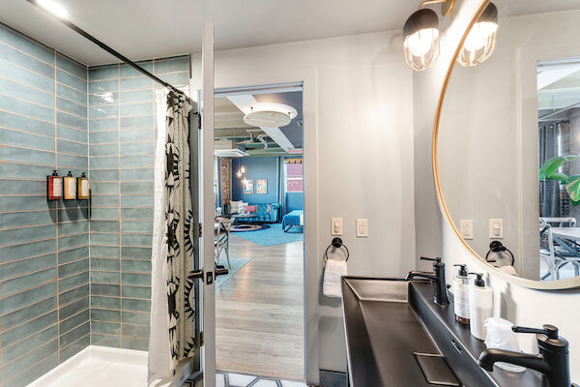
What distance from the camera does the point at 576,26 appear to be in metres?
0.53

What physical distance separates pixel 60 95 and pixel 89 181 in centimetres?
70

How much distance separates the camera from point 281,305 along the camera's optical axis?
9.01 ft

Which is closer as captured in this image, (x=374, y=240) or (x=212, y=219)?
(x=212, y=219)

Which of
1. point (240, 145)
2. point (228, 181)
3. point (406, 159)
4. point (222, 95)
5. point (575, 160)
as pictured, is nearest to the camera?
point (575, 160)

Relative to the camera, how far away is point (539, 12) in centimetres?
63

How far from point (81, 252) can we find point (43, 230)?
1.13 feet

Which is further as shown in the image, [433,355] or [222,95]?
[222,95]

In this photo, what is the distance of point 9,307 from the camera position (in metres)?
1.42

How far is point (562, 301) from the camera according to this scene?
0.57 meters

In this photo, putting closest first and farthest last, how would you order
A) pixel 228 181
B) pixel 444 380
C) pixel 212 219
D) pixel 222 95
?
pixel 444 380 → pixel 212 219 → pixel 222 95 → pixel 228 181

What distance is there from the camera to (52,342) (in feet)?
5.39

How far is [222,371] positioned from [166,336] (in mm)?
576

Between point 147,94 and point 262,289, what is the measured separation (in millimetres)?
2746

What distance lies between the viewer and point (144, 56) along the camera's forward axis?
5.88ft

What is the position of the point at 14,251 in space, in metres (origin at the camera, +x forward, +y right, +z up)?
(1.45, -1.86, -0.39)

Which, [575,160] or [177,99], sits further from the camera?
[177,99]

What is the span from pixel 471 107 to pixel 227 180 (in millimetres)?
9021

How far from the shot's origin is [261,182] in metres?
9.34

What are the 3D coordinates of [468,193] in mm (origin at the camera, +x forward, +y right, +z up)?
(949, 787, -2)

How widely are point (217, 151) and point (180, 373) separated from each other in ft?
17.1

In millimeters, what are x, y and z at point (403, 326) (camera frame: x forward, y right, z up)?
(996, 525, -615)

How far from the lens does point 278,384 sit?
161 centimetres
